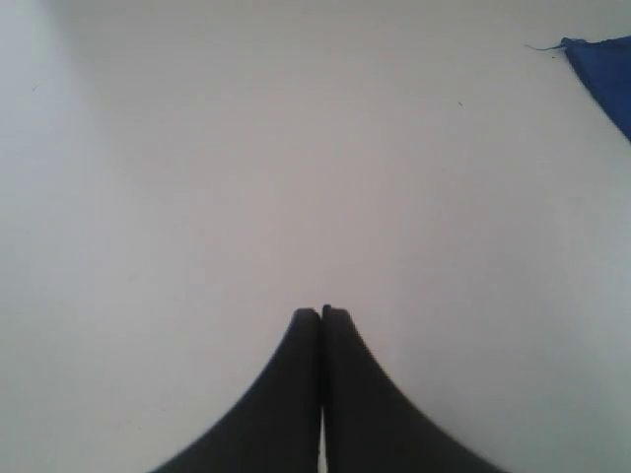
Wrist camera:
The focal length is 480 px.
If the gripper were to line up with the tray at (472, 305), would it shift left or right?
not in this picture

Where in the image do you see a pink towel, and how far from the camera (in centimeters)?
not in this picture

